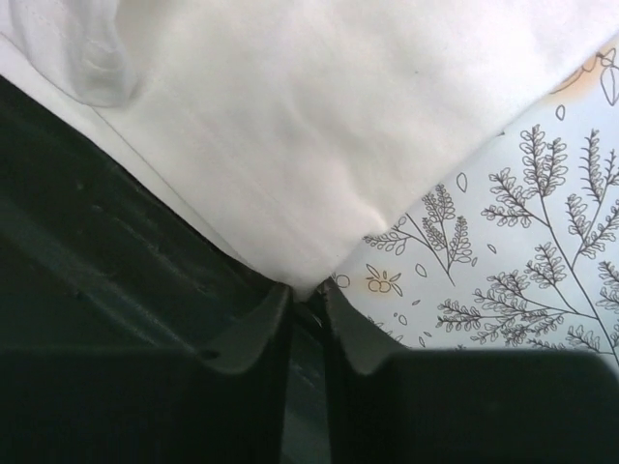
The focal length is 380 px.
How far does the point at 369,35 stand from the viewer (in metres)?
0.113

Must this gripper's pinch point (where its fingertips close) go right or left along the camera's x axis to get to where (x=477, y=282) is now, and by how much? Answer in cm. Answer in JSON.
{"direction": "right", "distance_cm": 6.6}

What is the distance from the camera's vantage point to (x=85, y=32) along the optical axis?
108mm

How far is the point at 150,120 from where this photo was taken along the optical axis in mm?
127

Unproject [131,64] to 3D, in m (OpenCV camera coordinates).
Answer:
(-0.056, -0.054, 0.117)

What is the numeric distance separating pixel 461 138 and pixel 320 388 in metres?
0.122

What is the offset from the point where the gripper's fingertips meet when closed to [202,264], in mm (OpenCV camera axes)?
(-42, -8, 4)

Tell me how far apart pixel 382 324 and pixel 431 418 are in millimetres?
130

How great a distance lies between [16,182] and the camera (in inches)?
5.68

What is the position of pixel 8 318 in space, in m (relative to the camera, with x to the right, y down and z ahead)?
(-0.135, 0.037, 0.168)

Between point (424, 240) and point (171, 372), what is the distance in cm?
12.2

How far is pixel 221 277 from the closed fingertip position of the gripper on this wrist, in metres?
0.036

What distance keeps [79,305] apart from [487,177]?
173 mm

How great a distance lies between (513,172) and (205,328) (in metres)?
0.135

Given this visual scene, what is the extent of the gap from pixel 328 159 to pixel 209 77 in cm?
4.6

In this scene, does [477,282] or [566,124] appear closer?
[566,124]

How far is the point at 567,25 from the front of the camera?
109 millimetres

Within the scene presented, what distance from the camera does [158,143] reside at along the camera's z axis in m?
0.131

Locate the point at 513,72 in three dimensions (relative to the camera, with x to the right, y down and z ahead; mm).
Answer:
(62, -50, 114)

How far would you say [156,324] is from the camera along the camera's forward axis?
16.5 centimetres

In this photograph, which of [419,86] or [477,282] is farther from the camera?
[477,282]

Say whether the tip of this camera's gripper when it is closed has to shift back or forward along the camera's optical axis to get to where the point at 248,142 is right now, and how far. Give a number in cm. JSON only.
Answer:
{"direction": "back", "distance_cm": 2.1}

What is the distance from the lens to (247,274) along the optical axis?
6.08 inches

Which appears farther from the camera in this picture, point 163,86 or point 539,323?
point 539,323

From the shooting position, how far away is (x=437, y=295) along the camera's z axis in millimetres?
150
